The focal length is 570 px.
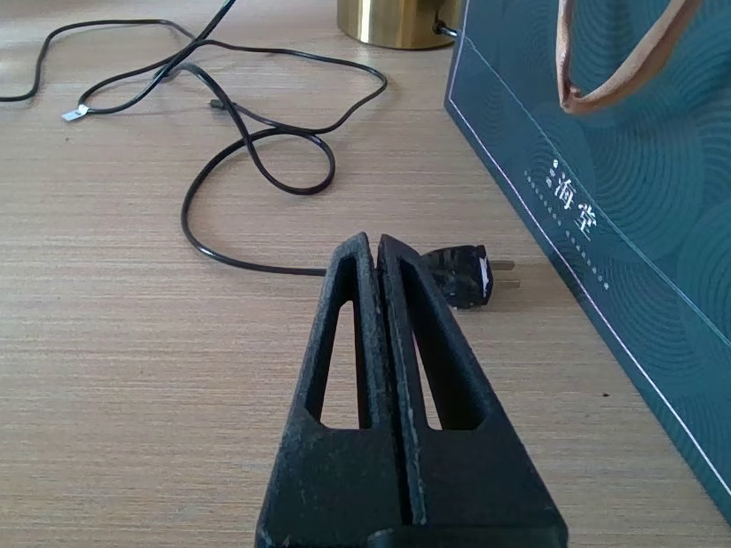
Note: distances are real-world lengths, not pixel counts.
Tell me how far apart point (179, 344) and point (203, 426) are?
0.047 metres

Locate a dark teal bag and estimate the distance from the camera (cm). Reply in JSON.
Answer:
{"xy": [696, 219], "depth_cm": 21.9}

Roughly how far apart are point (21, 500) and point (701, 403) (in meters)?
0.271

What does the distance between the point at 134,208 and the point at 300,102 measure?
0.152m

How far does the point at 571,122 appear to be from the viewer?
27.7cm

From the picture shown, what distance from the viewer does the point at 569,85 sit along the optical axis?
8.86 inches

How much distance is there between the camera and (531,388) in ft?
0.886

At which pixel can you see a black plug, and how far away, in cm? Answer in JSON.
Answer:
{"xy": [461, 275], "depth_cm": 28.9}

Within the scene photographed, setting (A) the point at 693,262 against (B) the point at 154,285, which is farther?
(B) the point at 154,285

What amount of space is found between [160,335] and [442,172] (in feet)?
0.668

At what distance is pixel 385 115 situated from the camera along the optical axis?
0.414m

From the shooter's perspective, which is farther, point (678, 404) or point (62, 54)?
point (62, 54)

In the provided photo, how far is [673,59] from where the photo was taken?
21.1 cm

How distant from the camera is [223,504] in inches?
8.70

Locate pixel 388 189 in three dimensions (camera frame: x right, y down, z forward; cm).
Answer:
(1.3, -5.3, 36.1)

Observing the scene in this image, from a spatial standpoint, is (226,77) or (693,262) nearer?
(693,262)

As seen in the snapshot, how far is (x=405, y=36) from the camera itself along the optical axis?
18.56 inches

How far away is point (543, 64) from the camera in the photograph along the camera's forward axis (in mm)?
290

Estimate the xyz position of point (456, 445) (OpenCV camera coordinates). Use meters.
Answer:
(0.012, 0.023, 0.079)
